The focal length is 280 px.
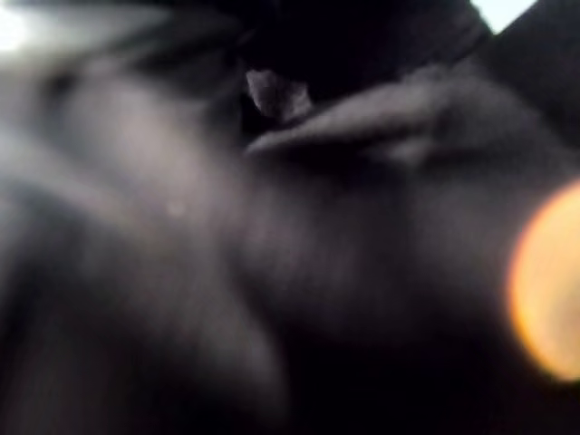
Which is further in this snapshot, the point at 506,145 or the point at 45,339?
the point at 506,145

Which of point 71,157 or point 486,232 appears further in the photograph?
point 486,232

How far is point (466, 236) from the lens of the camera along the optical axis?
65mm

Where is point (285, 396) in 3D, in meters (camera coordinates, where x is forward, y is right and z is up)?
(0.073, 0.002, -0.043)

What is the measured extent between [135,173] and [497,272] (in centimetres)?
7.5

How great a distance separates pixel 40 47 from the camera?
64mm

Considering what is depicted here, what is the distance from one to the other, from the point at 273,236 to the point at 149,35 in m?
0.051

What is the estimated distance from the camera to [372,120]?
7.0 centimetres

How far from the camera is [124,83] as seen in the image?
0.280 ft

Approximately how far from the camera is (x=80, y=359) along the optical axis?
0.032m

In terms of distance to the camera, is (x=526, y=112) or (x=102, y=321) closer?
(x=102, y=321)

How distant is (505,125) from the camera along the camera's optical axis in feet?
0.221

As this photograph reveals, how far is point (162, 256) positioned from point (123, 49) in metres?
0.064

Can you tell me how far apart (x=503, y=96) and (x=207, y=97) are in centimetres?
8.1

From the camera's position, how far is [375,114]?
0.230 feet

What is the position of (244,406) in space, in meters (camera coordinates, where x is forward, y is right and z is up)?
(0.066, -0.008, -0.041)

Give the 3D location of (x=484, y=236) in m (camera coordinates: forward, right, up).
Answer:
(0.064, 0.046, -0.002)

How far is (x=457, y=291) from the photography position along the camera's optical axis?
2.75 inches

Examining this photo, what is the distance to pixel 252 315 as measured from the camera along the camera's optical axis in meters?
0.072

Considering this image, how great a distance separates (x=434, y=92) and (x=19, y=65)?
0.096m
